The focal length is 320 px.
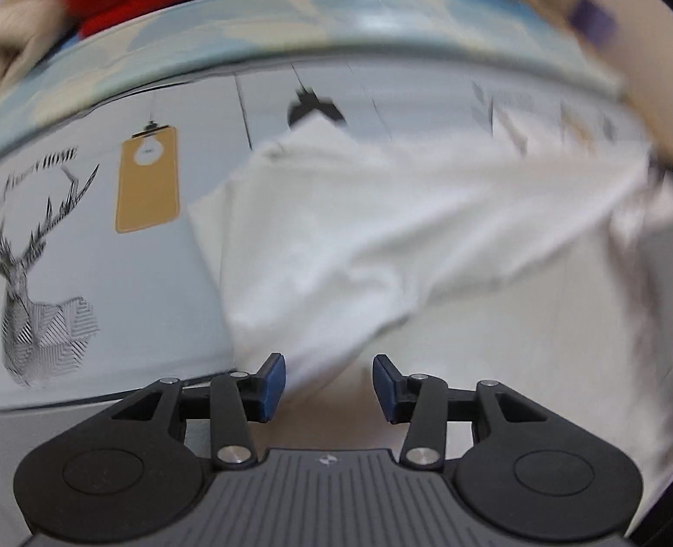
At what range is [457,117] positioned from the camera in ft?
1.06

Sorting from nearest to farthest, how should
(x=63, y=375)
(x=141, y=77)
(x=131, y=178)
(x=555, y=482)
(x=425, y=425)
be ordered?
(x=555, y=482) → (x=425, y=425) → (x=63, y=375) → (x=131, y=178) → (x=141, y=77)

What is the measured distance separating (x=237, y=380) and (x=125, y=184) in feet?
0.77

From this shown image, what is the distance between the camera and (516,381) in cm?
20.5

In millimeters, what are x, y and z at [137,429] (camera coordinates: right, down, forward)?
(-48, 37, 59)

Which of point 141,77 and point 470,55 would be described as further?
point 470,55

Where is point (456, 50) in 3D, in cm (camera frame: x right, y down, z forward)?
(19.0, -35.5, 39.3)

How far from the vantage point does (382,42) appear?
361 mm

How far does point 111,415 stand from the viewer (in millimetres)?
63

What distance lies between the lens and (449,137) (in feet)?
1.00

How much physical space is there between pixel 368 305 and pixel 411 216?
0.09 m

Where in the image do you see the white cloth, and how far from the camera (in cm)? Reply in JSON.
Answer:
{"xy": [383, 237], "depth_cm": 23.2}

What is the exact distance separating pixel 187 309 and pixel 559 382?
11.65 inches

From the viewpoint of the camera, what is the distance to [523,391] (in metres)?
0.20

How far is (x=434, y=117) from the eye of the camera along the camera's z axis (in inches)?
12.37

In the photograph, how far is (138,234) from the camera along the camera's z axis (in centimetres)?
21.7

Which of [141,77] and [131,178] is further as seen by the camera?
[141,77]

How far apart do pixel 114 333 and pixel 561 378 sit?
0.35 m
